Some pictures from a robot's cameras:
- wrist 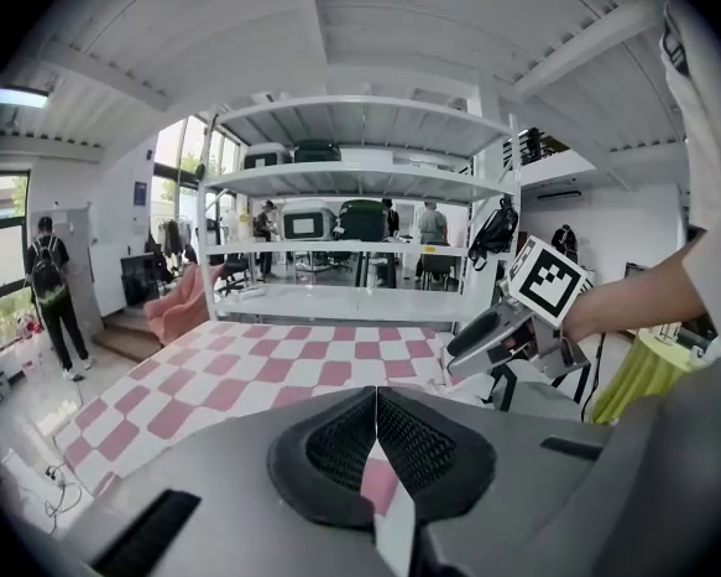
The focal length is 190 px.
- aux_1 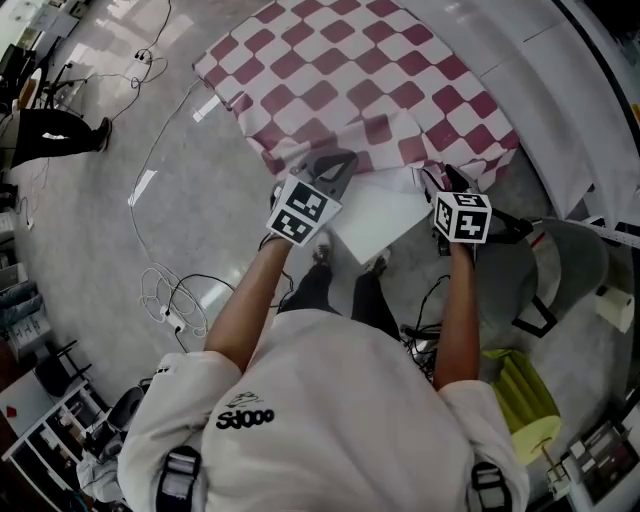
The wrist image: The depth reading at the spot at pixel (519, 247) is 3.36 m.
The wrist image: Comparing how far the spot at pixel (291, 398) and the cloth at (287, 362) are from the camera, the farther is the cloth at (287, 362).
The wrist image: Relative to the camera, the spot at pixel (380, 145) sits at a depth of 1.35 m.
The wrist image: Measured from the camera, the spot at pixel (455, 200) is 1.41 m away.
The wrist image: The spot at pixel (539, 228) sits 3.42 m from the camera.
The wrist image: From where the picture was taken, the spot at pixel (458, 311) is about 1.18 m away.
